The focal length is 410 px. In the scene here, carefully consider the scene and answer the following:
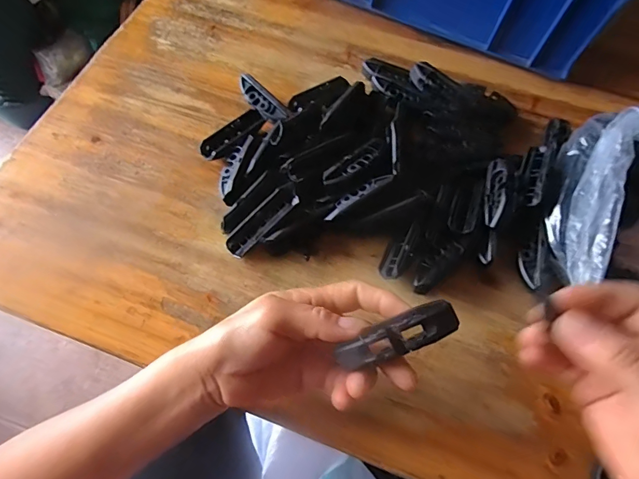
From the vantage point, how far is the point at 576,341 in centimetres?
21.2

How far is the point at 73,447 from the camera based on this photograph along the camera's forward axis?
252mm

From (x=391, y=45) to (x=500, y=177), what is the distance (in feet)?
0.736

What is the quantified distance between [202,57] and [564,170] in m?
0.380

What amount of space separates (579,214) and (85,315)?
40.2 centimetres

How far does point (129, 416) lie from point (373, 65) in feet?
1.288

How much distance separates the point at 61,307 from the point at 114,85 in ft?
0.804

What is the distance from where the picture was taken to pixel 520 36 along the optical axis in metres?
0.458

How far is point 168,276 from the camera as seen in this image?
33.3 centimetres

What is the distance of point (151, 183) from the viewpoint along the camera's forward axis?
37.1 centimetres

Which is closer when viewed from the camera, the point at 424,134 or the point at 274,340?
the point at 274,340

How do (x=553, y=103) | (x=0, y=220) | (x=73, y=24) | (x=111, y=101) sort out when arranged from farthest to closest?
(x=73, y=24) > (x=553, y=103) > (x=111, y=101) > (x=0, y=220)

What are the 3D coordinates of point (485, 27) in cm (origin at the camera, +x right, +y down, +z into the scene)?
(18.4, -23.5, 46.9)

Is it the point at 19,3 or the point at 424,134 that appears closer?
the point at 424,134

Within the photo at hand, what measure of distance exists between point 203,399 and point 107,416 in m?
0.063

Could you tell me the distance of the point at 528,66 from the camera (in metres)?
0.479

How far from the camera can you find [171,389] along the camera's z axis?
25.3 centimetres

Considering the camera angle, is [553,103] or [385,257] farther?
[553,103]

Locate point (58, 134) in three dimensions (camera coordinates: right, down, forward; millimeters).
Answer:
(-258, -104, 390)

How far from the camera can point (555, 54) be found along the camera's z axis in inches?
18.09

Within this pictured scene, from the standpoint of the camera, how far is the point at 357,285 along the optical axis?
10.59 inches

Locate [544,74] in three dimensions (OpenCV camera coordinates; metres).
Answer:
(0.254, -0.188, 0.484)

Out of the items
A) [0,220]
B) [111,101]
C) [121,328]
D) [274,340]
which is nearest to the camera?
[274,340]
